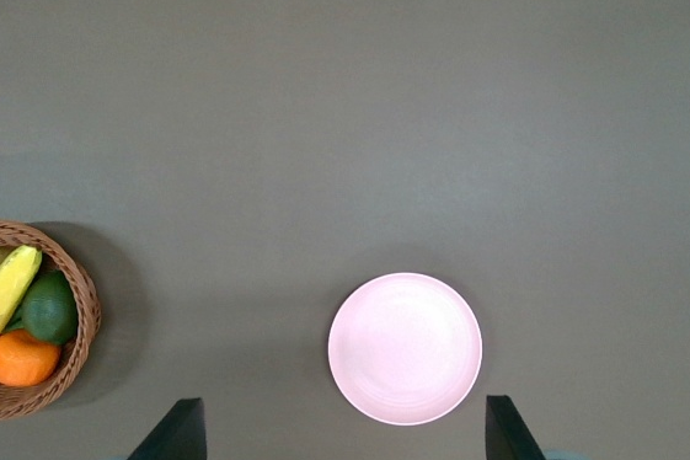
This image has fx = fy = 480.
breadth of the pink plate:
19.8 cm
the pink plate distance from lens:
62.6 cm
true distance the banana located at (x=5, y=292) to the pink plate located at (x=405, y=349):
48.4 cm
